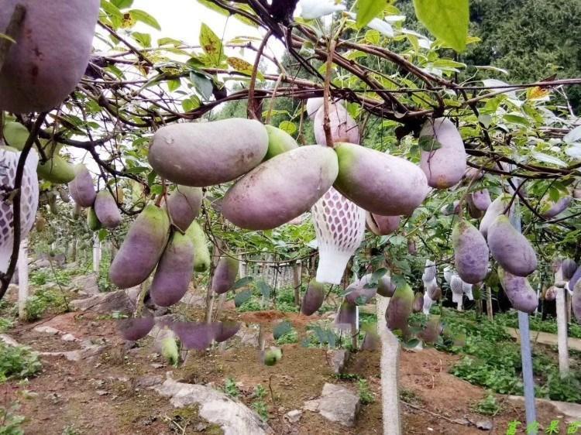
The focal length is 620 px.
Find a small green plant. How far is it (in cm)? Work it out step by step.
Position in the image: (260, 402)
Edges: (258, 384), (263, 420)
Size in pixels = √((263 − 258)² + (420 − 384)²) = 36 px
Real size ≈ 12.5 cm
Distance from the camera = focal length × real size / size in pixels = 620 × 12.5 / 36 = 215.3 cm
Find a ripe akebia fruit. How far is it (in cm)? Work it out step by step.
Position in the image: (207, 150)
Edges: (149, 159), (266, 142)
Size in pixels = √((266 − 149)² + (159 − 142)²) = 118 px
Real size ≈ 12.0 cm
Distance from the camera = focal length × real size / size in pixels = 620 × 12.0 / 118 = 63.1 cm
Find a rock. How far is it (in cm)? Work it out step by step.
Position in the image: (108, 301)
Edges: (70, 306), (136, 297)
Size in pixels = √((136 − 70)² + (306 − 297)²) = 67 px
Real size ≈ 38.9 cm
Distance from the camera = focal length × real size / size in pixels = 620 × 38.9 / 67 = 360.0 cm
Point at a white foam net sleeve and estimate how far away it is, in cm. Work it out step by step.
Position in the image: (336, 234)
Edges: (332, 283), (340, 193)
Size in pixels = √((340 − 332)² + (283 − 193)²) = 90 px
Real size ≈ 11.6 cm
Distance from the camera = focal length × real size / size in pixels = 620 × 11.6 / 90 = 79.9 cm
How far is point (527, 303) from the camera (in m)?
1.113
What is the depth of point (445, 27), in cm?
59.2
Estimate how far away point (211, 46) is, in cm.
81.1
